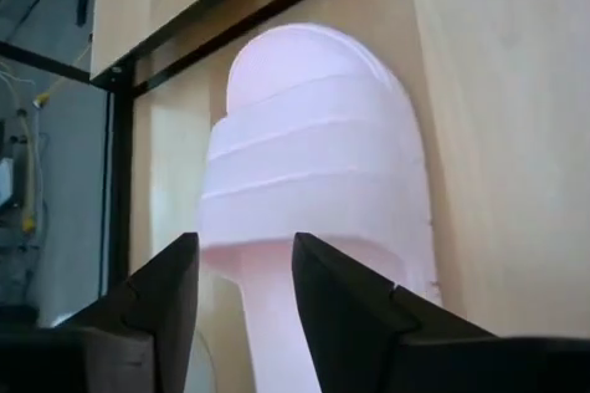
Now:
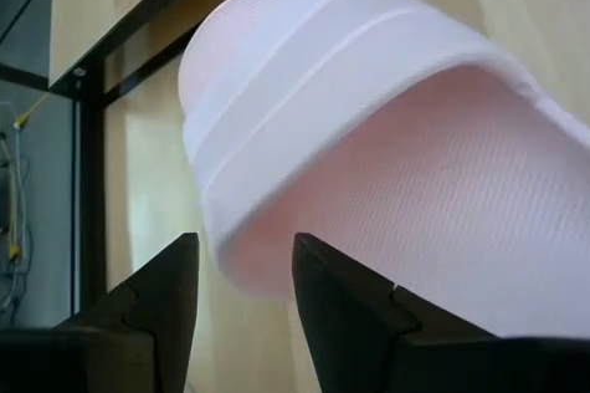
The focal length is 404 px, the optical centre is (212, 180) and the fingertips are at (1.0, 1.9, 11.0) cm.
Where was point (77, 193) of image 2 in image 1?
[109, 172]
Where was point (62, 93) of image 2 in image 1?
[98, 85]
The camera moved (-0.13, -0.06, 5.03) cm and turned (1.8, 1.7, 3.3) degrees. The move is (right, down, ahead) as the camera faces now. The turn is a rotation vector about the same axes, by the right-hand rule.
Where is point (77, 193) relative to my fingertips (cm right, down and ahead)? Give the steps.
In image 1: (109, 172)
Lens distortion: small
With the camera's turn undone = (109, 172) rotated by (-1.8, -1.7, -3.3) degrees = (96, 191)
Shift in x = 96 - 77 = 19 px
Pixels from centre = 96 - 212 = -116 px
Depth = (focal length * move right - pixels from centre * move ahead) / shift = (404 * (-0.13) - (-116) * 5.03) / 19 = (-52.52 - (-583.48)) / 19 = 530.96 / 19 = 27.9 cm
Right of the camera = (x - centre x) * depth / focal length = (77 - 212) * 27.9 / 404 = -9.3 cm
Down from the camera = (y - centre y) * depth / focal length = (193 - 180) * 27.9 / 404 = 0.9 cm
Offset = (right, down, depth) - fingertips = (-9.3, 0.9, 27.9) - (1.0, 1.9, 11.0) = (-10.3, -1.0, 16.9) cm
Is that point where the fingertips would close? no
